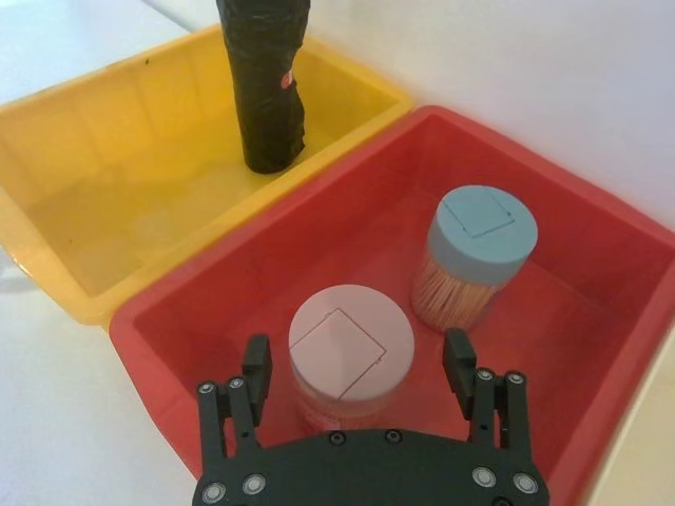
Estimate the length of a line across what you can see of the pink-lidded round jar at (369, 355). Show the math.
Actual size: about 4.7 cm
Edge pixels: (291, 360), (414, 353)
Size in pixels = sqrt((414 - 291)^2 + (360 - 353)^2) = 123 px
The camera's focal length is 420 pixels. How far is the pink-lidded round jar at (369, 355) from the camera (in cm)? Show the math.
Depth = focal length * actual size / size in pixels = 420 * 4.7 / 123 = 16.0 cm
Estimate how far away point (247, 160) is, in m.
0.33
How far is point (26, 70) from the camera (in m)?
0.39
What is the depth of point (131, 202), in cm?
30.8
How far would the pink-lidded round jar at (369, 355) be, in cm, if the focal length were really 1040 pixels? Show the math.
Depth = focal length * actual size / size in pixels = 1040 * 4.7 / 123 = 39.7 cm
